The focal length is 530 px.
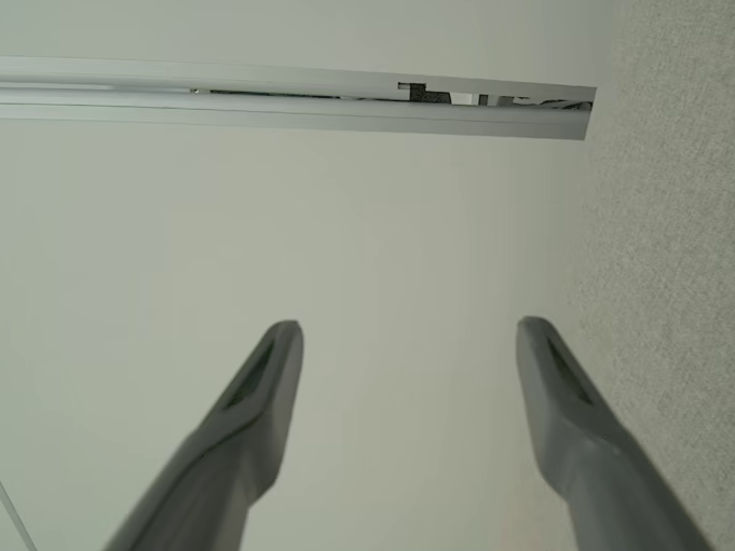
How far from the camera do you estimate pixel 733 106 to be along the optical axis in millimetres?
186

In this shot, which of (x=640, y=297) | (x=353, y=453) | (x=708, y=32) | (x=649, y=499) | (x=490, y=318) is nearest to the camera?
(x=649, y=499)

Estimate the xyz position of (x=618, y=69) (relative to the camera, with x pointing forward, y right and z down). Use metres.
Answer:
(0.304, 0.151, -0.124)

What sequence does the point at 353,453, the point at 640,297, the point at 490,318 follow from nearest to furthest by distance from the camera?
1. the point at 640,297
2. the point at 490,318
3. the point at 353,453

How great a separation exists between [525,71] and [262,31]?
31.2cm

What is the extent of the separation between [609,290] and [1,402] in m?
0.965

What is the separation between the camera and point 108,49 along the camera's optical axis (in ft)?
2.051

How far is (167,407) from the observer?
0.898 meters

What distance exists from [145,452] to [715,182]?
97.3 centimetres

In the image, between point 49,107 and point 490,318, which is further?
point 490,318

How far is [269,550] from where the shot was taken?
1088mm

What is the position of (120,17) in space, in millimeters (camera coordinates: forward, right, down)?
(607, -283, -295)

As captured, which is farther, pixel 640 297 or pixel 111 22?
pixel 111 22

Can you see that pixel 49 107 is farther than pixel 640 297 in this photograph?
Yes

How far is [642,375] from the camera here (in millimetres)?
249

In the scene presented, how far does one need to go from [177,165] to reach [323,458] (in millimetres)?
554

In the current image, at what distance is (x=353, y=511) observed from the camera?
102.2cm

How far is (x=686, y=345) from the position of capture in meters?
0.212

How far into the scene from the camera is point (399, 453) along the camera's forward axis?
0.941m

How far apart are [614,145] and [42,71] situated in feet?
2.023

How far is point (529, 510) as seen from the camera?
483 mm

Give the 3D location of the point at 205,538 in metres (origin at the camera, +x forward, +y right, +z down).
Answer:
(0.069, -0.020, 0.033)

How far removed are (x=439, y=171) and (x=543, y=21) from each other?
0.704 feet
